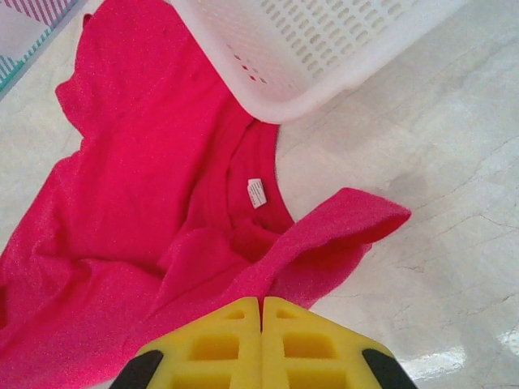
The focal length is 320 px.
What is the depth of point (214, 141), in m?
0.347
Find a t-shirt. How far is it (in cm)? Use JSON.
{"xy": [143, 234], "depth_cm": 38.8}
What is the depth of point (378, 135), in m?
0.281
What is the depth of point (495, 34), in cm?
24.4
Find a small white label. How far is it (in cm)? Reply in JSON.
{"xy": [256, 194], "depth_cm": 32.7}
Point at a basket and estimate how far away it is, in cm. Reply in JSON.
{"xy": [285, 56], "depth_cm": 31.2}
